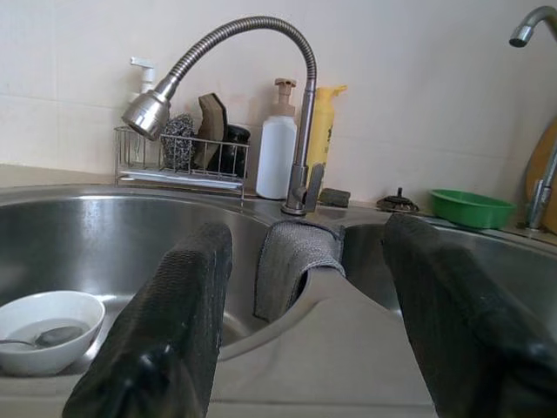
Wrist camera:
1. Give a pixel on a grey cloth, and its distance along the optical axis in cm. If it isn't there, say 'missing'.
column 294, row 261, 37.0 centimeters
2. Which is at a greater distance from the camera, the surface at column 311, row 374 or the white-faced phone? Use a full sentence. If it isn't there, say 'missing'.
missing
3. How distant is the white bowl at column 43, row 318 from the surface at column 184, row 60? Use a full sentence. If it isn't there, say 'missing'.
The direct distance between the surface at column 184, row 60 and the white bowl at column 43, row 318 works out to 33.6 centimeters.
